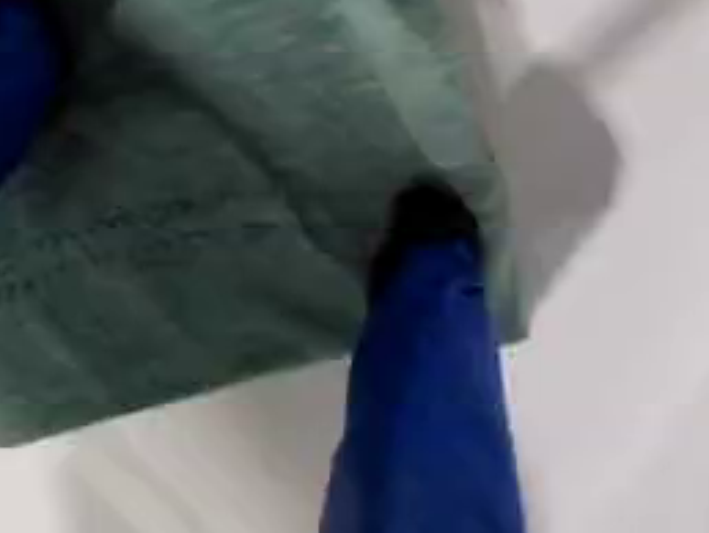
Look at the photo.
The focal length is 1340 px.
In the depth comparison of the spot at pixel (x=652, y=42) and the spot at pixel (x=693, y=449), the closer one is the spot at pixel (x=652, y=42).
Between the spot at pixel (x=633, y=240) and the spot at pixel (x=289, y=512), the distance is 8.1cm.
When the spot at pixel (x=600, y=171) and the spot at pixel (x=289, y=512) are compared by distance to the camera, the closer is the spot at pixel (x=600, y=171).
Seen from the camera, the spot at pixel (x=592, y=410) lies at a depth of 20.1cm.
